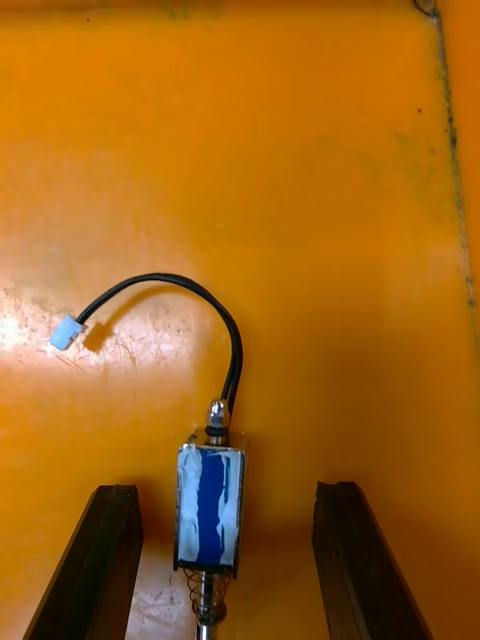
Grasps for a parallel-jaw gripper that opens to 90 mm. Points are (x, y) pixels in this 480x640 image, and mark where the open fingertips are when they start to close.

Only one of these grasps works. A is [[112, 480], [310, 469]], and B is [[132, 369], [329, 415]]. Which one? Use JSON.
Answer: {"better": "A", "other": "slips"}

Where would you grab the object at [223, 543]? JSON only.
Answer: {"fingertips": [[137, 468], [284, 476]]}

